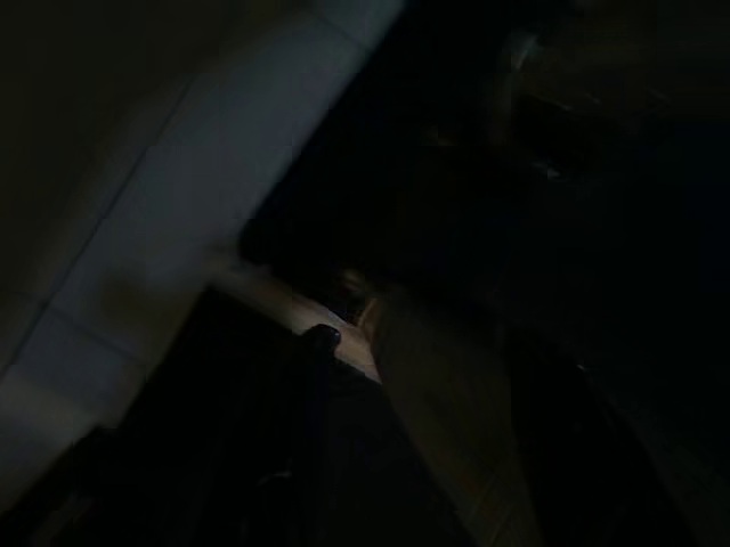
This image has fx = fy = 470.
camera to pixel (115, 349) distance pls
I need it in cm. Answer in a sentence.

The depth at pixel (115, 349) is 64.3 cm.

camera to pixel (230, 192) distance pls
I need it in cm. Answer in a sentence.

The depth at pixel (230, 192) is 62.4 cm.

camera to pixel (270, 124) distance pls
I need it in cm. Answer in a sentence.

The depth at pixel (270, 124) is 62.1 cm.

camera to pixel (184, 152) distance pls
I need it in cm. Answer in a sentence.

The depth at pixel (184, 152) is 61.5 cm.

